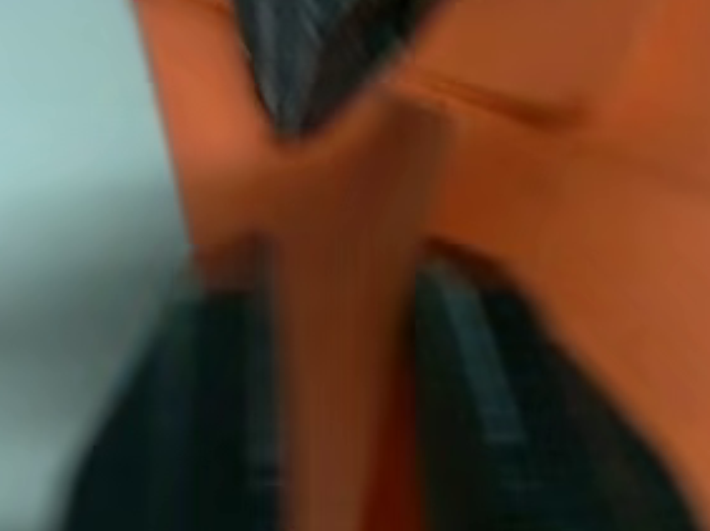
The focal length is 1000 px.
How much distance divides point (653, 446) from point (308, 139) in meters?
0.05

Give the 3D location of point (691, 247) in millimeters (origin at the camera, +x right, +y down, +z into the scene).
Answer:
(33, -2, 102)

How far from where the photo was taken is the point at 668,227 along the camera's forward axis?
0.339 ft

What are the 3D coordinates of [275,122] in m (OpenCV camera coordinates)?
(-0.008, -0.015, 0.104)

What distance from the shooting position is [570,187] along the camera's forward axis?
0.11 meters

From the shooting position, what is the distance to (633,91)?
0.11 meters

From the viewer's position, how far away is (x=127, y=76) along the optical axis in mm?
128

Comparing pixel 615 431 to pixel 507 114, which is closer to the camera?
pixel 615 431

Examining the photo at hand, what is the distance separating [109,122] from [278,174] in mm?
30

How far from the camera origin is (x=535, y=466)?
70mm

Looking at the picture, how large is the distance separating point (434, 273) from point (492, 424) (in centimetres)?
2.1

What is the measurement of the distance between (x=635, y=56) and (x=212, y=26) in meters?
0.05

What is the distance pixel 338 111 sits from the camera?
104 mm

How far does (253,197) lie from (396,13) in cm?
2.8

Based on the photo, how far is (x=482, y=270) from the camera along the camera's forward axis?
91mm

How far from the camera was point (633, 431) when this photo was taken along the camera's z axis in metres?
0.08

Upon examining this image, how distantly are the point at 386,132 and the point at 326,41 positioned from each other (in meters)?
0.02

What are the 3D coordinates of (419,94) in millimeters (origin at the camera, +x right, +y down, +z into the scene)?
(7, -19, 112)

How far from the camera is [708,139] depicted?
0.343 ft
